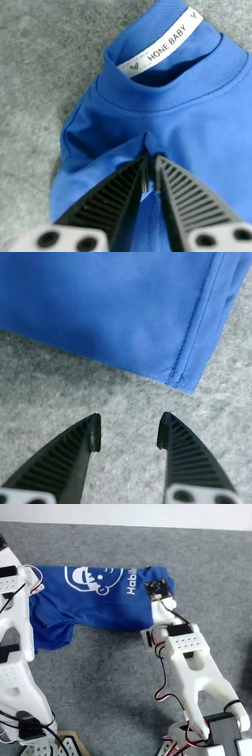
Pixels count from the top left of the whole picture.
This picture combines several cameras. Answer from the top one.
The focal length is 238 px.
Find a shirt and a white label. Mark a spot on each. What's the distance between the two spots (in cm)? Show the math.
Shirt: at (202, 120), depth ~ 15.2 cm
White label: at (160, 44), depth ~ 13.9 cm
Difference across the image ~ 5.2 cm
Depth difference = 15.2 - 13.9 = 1.3 cm
Total distance = sqrt(difference across the image**2 + depth difference**2) = sqrt(5.2**2 + 1.3**2) = 5.4 cm
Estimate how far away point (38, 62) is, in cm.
14.8
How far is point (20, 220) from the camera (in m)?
0.151
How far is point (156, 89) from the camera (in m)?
0.140
